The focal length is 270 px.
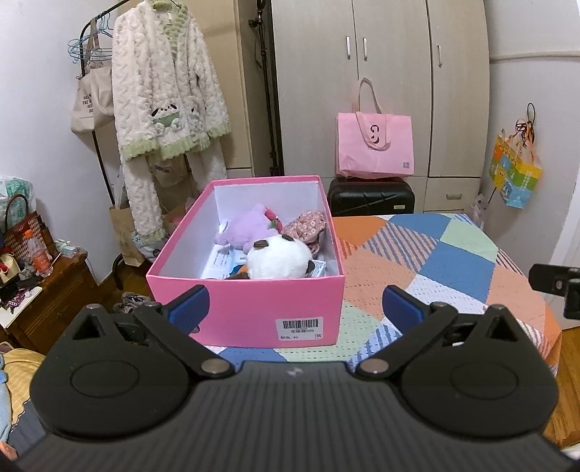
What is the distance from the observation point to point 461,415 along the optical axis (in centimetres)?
3.6

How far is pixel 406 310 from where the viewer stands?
4.35 inches

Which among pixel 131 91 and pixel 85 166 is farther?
pixel 85 166

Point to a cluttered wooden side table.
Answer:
(47,290)

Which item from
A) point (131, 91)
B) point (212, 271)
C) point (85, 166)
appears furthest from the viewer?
point (85, 166)

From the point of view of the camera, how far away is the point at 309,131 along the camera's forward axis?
3.647ft

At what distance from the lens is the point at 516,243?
86.9 cm

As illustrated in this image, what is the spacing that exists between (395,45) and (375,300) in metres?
1.067

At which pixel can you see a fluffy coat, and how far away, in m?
(167, 90), 0.794 m

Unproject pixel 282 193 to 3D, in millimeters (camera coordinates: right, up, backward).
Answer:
(-19, 57, -494)

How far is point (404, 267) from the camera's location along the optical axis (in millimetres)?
406

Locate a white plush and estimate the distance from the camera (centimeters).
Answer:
(279, 259), 31.7 centimeters

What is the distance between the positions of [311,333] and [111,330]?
24.0cm

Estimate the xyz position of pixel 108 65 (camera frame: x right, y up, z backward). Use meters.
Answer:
(-0.847, 0.730, -0.866)

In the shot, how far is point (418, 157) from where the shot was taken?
3.712 ft

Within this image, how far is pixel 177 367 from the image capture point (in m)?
0.054

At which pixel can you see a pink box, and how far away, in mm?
(246, 312), 260 mm

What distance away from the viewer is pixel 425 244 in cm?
45.4

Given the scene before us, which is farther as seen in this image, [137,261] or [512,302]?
[137,261]

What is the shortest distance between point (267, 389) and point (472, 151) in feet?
4.679

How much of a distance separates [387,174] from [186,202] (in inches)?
35.12

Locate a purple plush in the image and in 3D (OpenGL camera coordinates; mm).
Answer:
(246, 230), at (-71, -9, -414)
